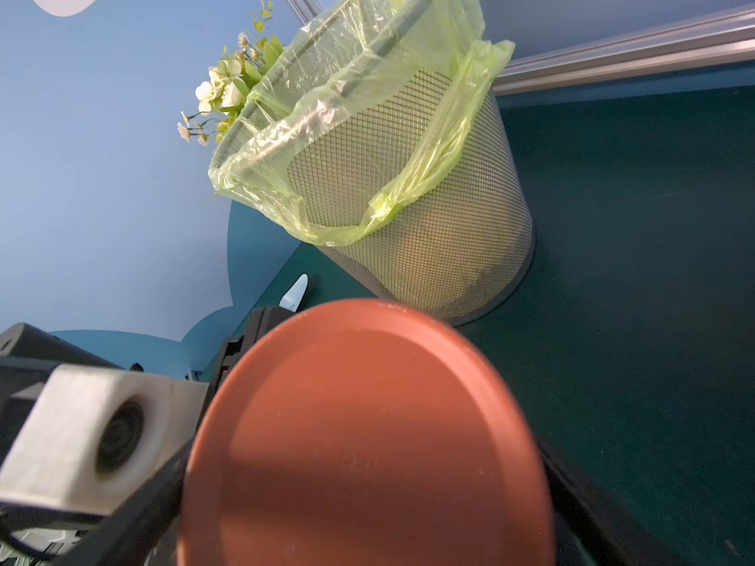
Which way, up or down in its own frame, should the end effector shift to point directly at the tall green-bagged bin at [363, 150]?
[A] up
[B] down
[A] up
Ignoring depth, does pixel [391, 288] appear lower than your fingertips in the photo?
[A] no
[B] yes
[A] no
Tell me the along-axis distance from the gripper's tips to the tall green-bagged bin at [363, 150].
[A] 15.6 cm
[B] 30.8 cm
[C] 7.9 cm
[A] 15.6 cm
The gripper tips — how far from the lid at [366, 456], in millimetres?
24 mm
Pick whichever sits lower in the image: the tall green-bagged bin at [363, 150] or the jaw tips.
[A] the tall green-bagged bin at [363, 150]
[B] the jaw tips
[B] the jaw tips
